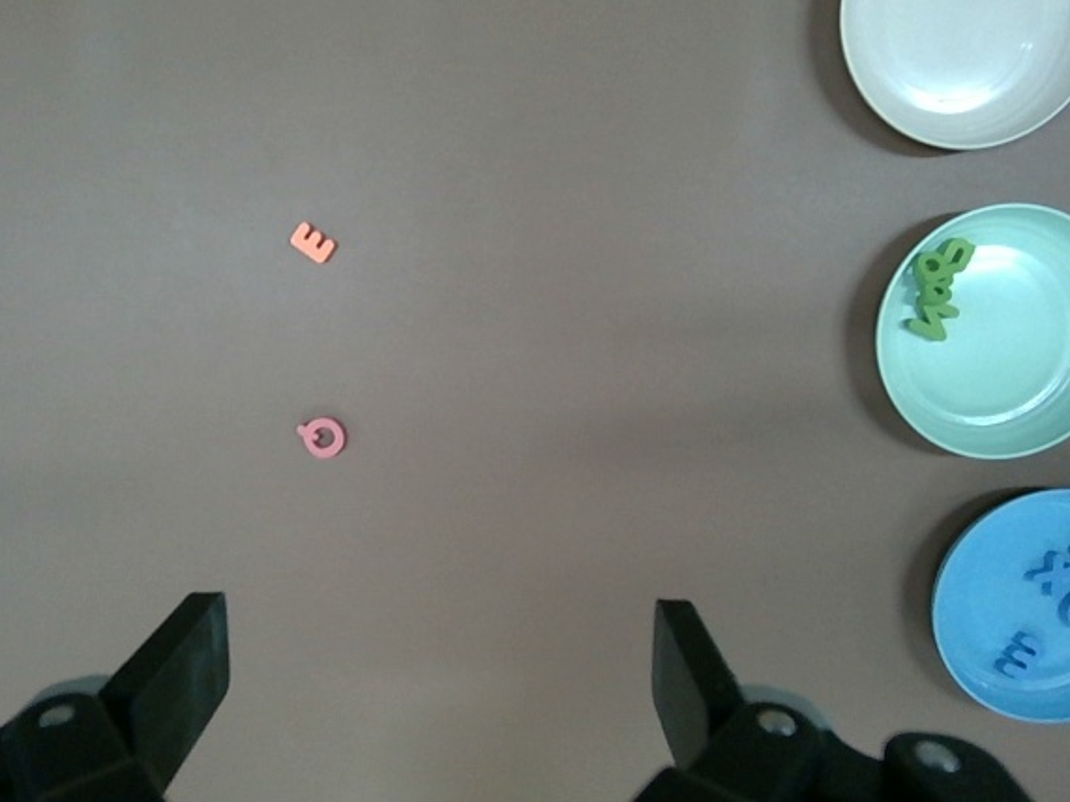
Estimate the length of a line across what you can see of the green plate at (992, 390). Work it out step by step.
Actual size ≈ 19.4 cm
Opposite edges: (979, 210), (979, 458)
Size in the image = 458 - 210 = 248 px
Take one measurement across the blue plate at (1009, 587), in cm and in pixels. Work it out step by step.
Actual size ≈ 17.6 cm
Opposite edges: (1007, 504), (1007, 714)
Size in the image = 714 - 504 = 210 px
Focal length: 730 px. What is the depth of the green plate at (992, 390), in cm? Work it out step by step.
Distance from the camera = focal length * actual size / size in the image = 730 * 19.4 / 248 = 57.1 cm
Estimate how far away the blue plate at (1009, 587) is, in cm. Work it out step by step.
Distance from the camera = focal length * actual size / size in the image = 730 * 17.6 / 210 = 61.2 cm
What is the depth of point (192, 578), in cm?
61.1
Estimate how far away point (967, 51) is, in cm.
55.6
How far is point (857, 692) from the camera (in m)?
0.62
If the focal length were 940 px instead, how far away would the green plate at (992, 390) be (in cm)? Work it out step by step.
Distance from the camera = focal length * actual size / size in the image = 940 * 19.4 / 248 = 73.5 cm
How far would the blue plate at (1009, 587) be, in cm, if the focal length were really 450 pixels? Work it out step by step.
Distance from the camera = focal length * actual size / size in the image = 450 * 17.6 / 210 = 37.7 cm
